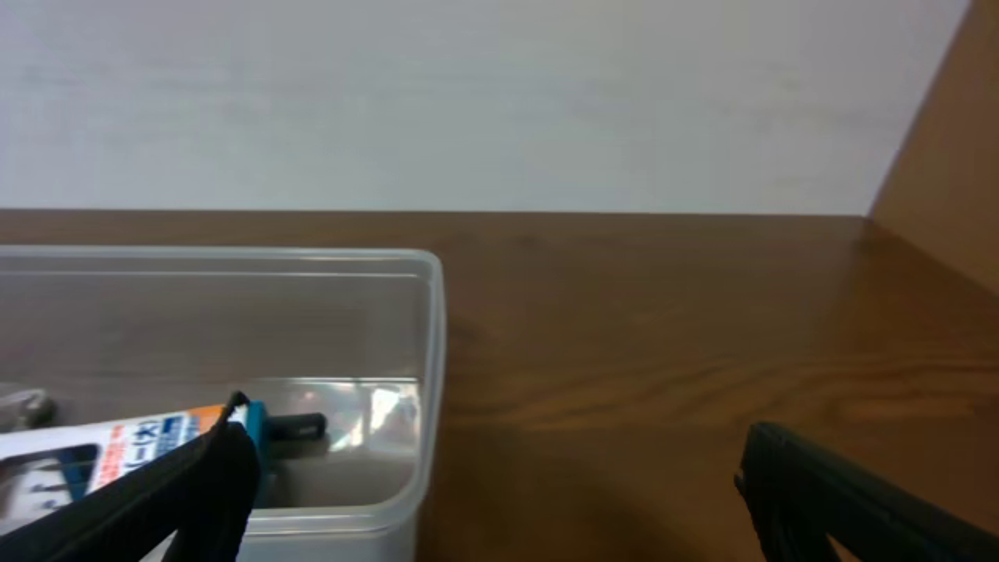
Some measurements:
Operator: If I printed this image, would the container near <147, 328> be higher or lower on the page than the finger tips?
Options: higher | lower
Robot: higher
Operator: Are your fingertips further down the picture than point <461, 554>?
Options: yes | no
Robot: no
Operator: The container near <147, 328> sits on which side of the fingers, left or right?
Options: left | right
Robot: left
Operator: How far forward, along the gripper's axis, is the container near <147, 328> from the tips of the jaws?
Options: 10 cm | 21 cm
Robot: 21 cm
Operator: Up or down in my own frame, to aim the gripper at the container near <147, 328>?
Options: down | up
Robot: down
